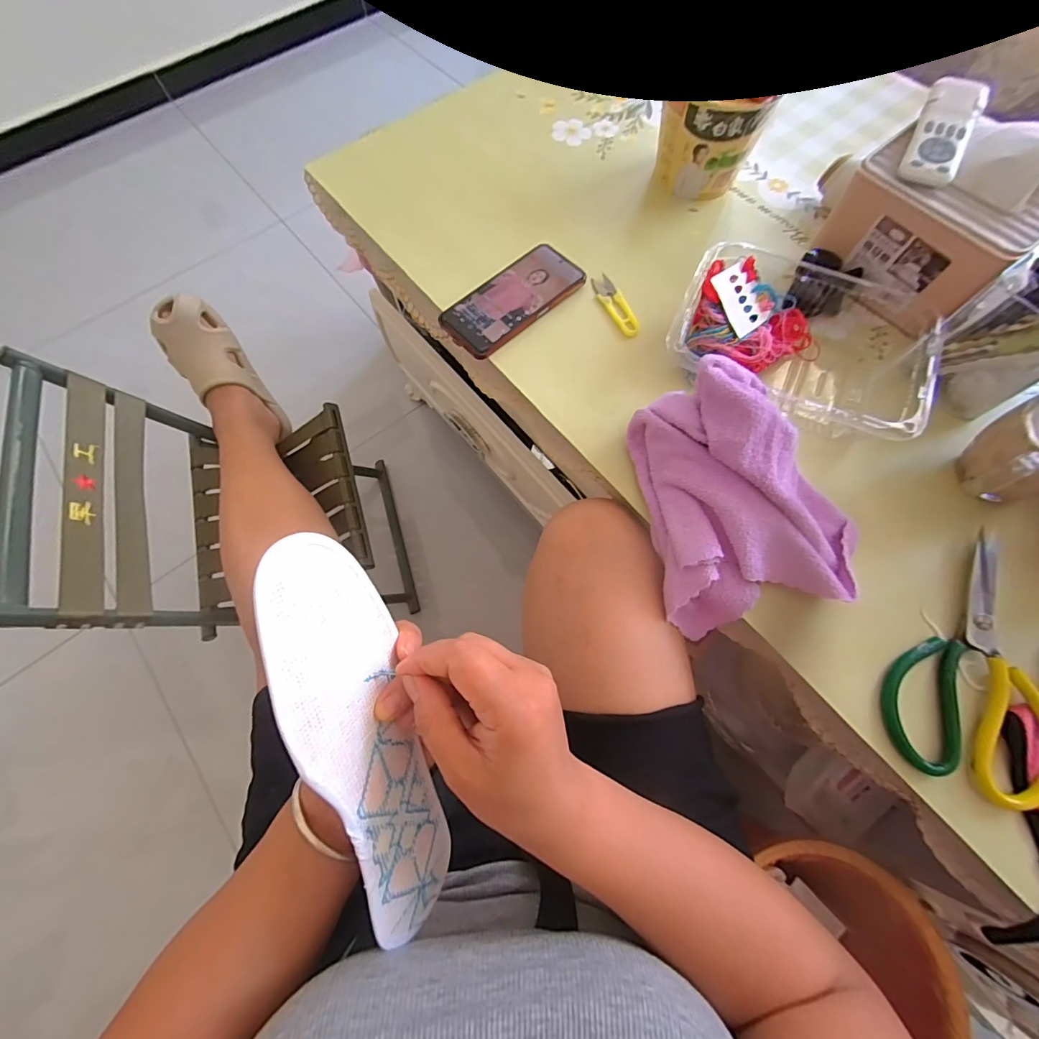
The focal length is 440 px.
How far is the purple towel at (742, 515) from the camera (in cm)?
38.8
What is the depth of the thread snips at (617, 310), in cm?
49.5
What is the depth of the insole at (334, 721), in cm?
24.0
